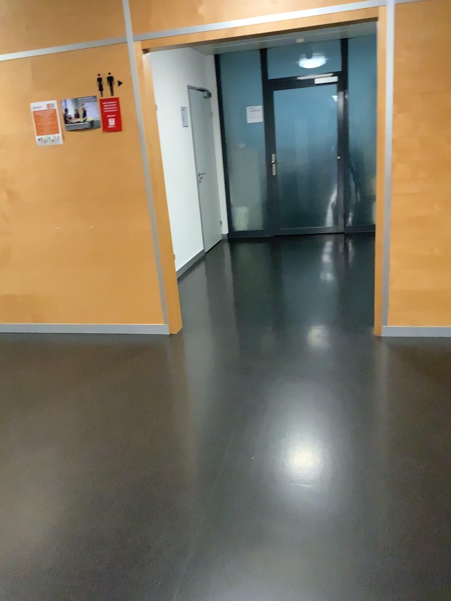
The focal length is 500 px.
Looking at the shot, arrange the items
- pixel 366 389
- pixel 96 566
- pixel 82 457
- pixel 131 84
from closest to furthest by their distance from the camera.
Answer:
pixel 96 566
pixel 82 457
pixel 366 389
pixel 131 84

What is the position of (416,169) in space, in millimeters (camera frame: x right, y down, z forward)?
(1200, -784, 3117)

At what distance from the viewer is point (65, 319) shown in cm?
405

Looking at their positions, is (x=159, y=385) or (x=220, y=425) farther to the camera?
(x=159, y=385)

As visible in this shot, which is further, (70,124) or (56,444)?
(70,124)

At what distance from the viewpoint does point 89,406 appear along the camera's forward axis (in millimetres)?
2867

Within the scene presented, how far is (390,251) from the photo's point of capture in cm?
328

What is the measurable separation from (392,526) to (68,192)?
3046 mm

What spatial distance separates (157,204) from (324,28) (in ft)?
5.20

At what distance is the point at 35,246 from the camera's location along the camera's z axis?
12.8 ft

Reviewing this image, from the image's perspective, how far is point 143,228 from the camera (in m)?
3.63

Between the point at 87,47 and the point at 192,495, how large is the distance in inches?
115

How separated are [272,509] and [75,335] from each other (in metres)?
2.51

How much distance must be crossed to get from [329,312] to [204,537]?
249cm

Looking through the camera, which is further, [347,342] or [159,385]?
[347,342]

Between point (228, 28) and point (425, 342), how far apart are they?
2.40 meters

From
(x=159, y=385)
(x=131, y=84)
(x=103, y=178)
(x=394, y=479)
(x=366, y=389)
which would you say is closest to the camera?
(x=394, y=479)

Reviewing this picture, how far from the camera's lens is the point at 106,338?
3881mm

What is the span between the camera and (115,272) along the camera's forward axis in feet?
12.5

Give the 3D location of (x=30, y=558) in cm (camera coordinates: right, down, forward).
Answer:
(-71, 97, 181)

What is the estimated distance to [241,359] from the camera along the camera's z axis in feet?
10.9

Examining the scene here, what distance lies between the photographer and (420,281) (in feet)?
10.9

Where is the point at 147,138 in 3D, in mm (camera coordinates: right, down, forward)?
(-533, -1082, 3459)
